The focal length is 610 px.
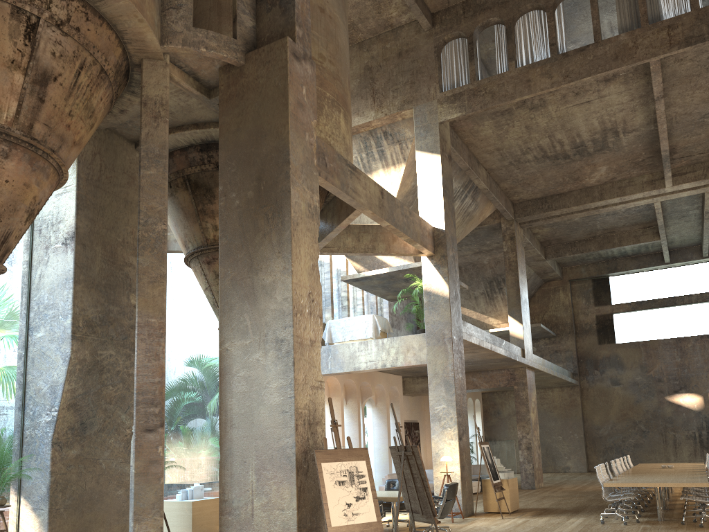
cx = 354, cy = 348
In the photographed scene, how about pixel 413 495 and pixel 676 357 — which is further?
pixel 676 357

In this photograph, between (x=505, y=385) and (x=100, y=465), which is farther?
(x=505, y=385)

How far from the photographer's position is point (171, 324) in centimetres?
5448

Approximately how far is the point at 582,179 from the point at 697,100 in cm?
440

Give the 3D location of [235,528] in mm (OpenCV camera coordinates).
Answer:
(-1337, 2024, 6849)

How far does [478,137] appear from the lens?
1585 centimetres

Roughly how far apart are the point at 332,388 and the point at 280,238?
10576mm

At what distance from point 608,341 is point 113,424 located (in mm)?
23647

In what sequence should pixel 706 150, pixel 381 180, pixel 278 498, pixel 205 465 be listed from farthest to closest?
pixel 205 465, pixel 706 150, pixel 381 180, pixel 278 498

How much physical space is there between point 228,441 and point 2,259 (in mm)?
3234

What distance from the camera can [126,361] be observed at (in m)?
9.09

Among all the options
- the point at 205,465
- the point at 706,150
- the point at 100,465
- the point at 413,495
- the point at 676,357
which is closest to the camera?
the point at 413,495

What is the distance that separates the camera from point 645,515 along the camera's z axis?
12034 mm

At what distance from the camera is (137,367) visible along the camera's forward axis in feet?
22.5

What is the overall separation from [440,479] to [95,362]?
24.3 feet

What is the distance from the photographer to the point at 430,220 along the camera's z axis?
541 inches

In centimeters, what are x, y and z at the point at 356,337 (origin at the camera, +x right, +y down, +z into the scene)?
(6, -27, 1551)

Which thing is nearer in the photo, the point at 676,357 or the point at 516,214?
the point at 516,214

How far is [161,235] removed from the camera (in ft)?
23.5

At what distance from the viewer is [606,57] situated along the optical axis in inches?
482

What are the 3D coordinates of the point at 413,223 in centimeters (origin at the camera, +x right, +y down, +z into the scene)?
(121, -259, 1261)

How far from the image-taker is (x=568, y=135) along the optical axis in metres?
15.9

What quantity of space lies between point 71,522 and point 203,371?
46.3 meters
